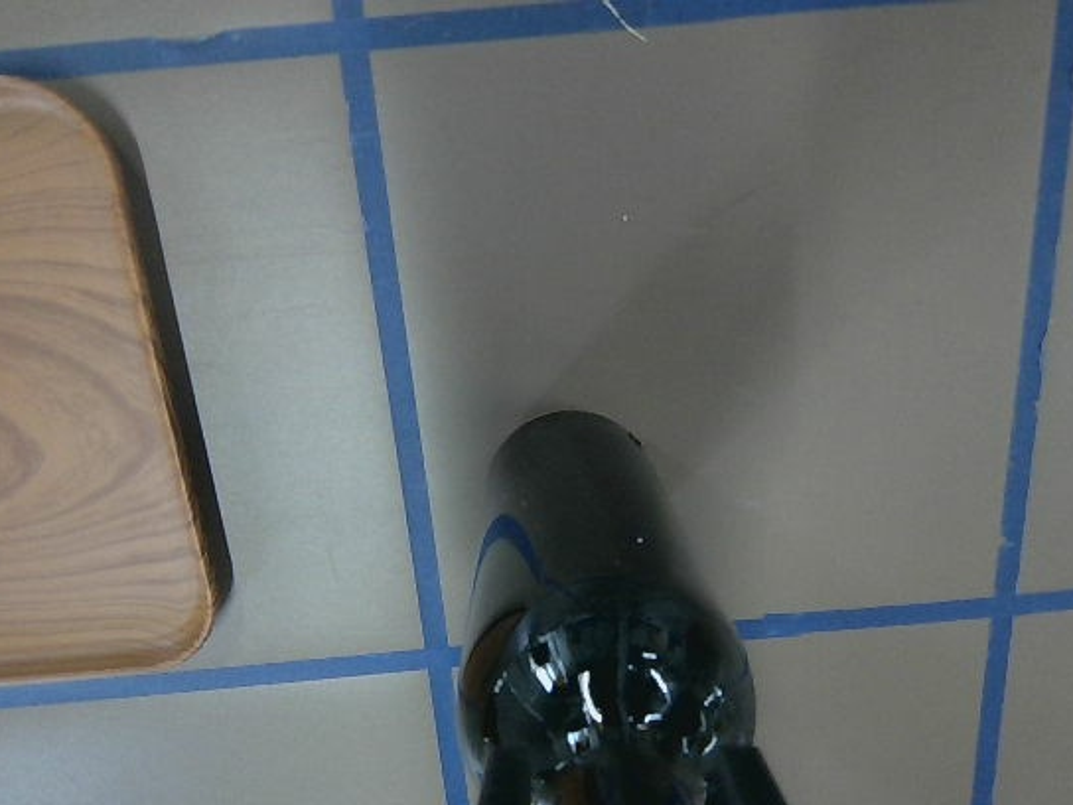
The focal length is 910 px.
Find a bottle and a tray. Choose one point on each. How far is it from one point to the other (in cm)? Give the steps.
Bottle: at (574, 512), depth: about 25.9 cm
Tray: at (36, 393), depth: about 34.0 cm
Gap in the image plane: about 20.3 cm
Depth gap = 34.0 - 25.9 = 8.1 cm
Distance = sqrt(gap in the image plane^2 + depth gap^2) = sqrt(20.3^2 + 8.1^2) = 21.9 cm
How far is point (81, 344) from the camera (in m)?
0.334
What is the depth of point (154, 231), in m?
0.323
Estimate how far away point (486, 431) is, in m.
0.354
